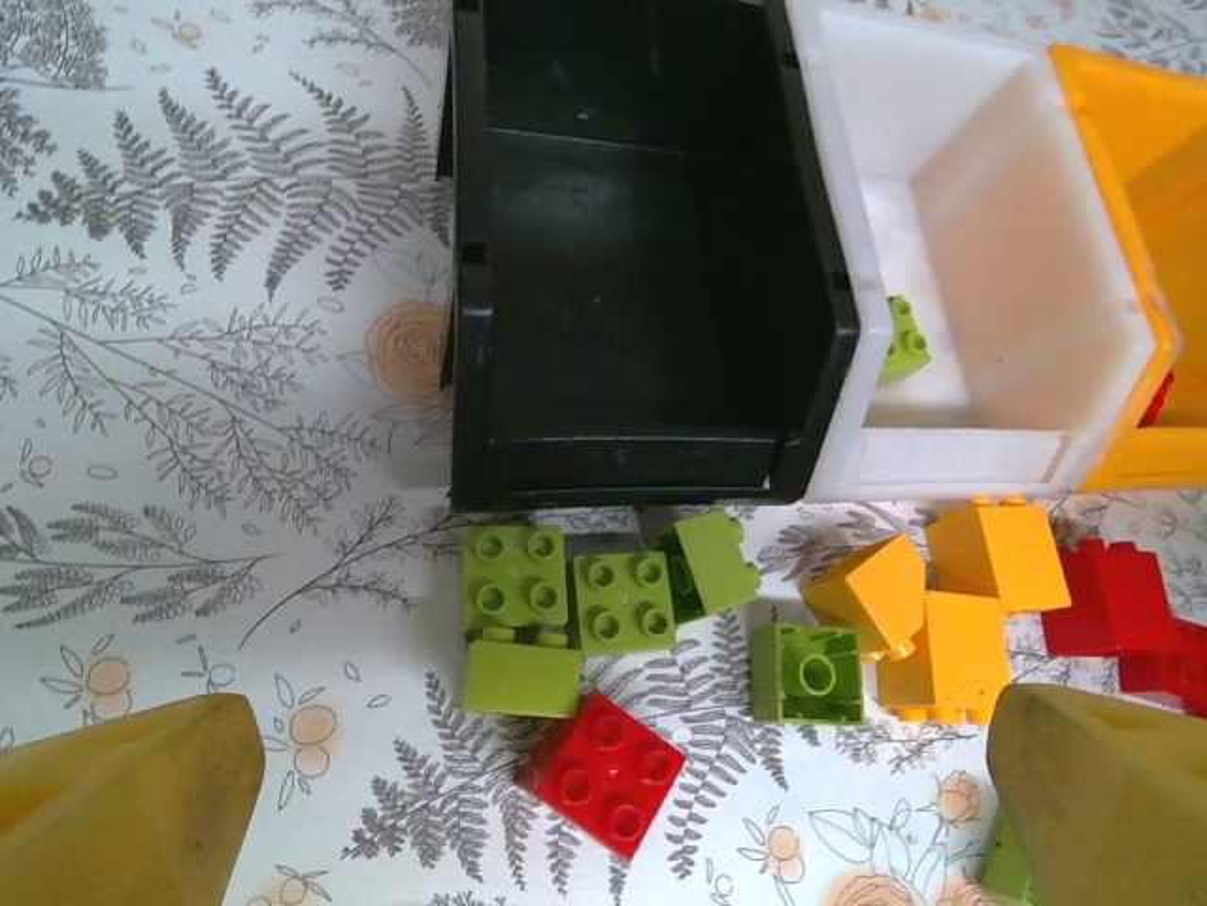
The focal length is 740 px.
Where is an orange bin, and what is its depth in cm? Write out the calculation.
Position in the image: (1138, 114)
Edges: (1128, 62), (1154, 486)
Size in pixels = √((1154 − 1128)² + (486 − 62)²) = 425 px
Physical size ≈ 18.1 cm
Depth = focal length × physical size / size in pixels = 740 × 18.1 / 425 = 31.5 cm
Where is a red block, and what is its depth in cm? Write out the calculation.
Position in the image: (600, 765)
Edges: (572, 820), (640, 723)
Size in pixels = √((640 − 572)² + (820 − 723)²) = 118 px
Physical size ≈ 3.1 cm
Depth = focal length × physical size / size in pixels = 740 × 3.1 / 118 = 19.4 cm
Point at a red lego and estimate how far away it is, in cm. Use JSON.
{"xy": [1172, 678], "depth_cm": 28.5}
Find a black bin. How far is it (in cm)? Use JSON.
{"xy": [655, 325], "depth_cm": 29.2}
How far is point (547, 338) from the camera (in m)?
0.28
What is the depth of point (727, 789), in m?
0.24
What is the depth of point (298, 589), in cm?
22.8
